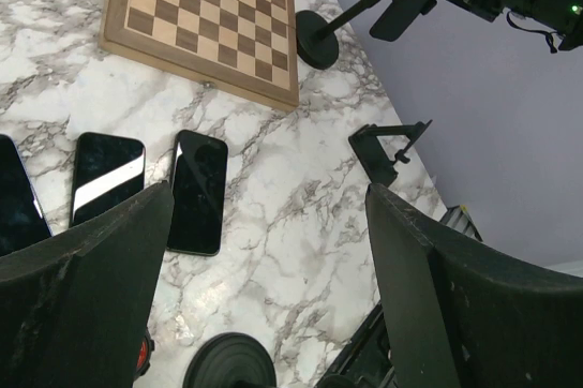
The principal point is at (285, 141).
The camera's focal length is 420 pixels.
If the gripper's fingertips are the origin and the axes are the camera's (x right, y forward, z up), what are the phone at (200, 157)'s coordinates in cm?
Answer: (-9.8, 36.7, -0.1)
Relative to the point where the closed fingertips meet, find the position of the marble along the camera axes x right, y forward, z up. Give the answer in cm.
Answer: (-25.7, 27.5, 8.7)
